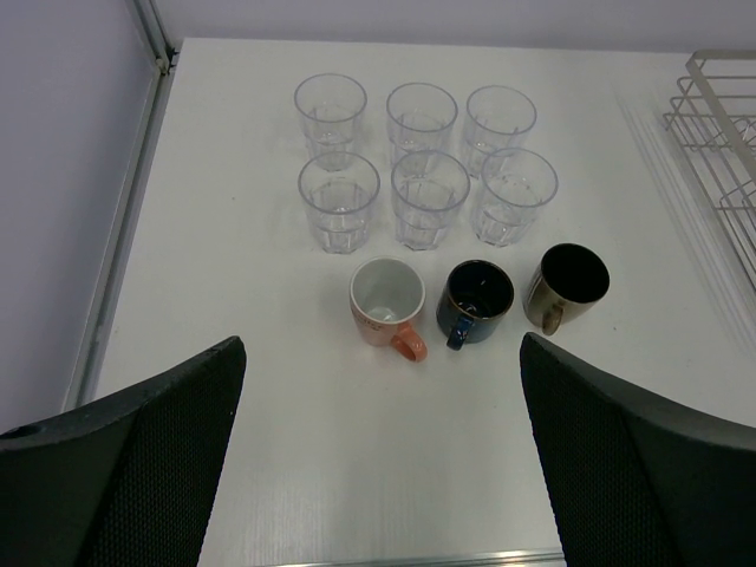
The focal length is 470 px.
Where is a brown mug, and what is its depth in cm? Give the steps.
Pixel: (571, 280)
Opposite edges: (526, 312), (598, 256)
Size in pixels = √((598 − 526)² + (312 − 256)²) = 91 px
Actual size ≈ 9.1 cm
Depth = focal length × actual size ÷ size in pixels = 470 × 9.1 ÷ 91 = 47.0 cm
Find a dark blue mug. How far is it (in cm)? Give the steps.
Pixel: (478, 292)
Opposite edges: (451, 347), (493, 265)
Size in pixels = √((493 − 451)² + (347 − 265)²) = 92 px
Actual size ≈ 9.0 cm
Depth = focal length × actual size ÷ size in pixels = 470 × 9.0 ÷ 92 = 46.0 cm
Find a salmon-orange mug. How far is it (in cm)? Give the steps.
Pixel: (386, 289)
Opposite edges: (386, 256), (389, 344)
Size in pixels = √((389 − 386)² + (344 − 256)²) = 88 px
Actual size ≈ 8.4 cm
Depth = focal length × actual size ÷ size in pixels = 470 × 8.4 ÷ 88 = 44.9 cm
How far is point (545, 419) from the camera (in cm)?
12.4
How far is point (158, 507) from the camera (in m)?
0.093
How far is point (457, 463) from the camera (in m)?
0.434
